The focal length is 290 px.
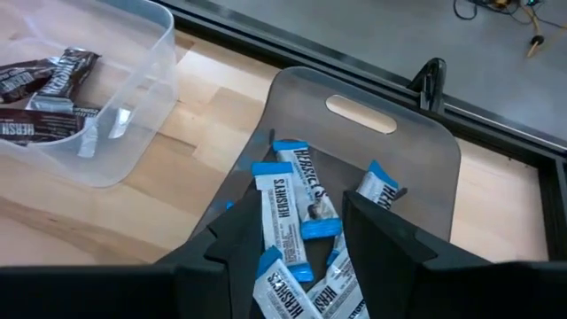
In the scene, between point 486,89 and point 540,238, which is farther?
point 486,89

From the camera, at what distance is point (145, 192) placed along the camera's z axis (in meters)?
0.233

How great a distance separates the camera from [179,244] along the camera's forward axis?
0.217 meters

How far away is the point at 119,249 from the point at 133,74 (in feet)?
0.412

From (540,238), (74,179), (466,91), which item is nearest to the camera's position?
(74,179)

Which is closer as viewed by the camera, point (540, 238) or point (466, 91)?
point (540, 238)

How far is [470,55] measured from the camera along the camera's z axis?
174.2 cm

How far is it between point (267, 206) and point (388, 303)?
154mm

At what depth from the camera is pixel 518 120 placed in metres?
1.528

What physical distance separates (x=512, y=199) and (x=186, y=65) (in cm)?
35.2

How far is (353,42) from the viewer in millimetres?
1668

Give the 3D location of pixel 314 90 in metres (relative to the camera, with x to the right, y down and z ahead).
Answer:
(0.024, -0.051, 0.220)

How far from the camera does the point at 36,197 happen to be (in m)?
0.220

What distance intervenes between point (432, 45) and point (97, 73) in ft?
6.323

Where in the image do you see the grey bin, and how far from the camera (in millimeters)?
(355, 177), 260 millimeters

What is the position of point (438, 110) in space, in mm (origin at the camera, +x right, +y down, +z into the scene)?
(154, -47, 283)

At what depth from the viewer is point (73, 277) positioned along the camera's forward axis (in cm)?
3.5

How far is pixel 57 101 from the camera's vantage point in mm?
237
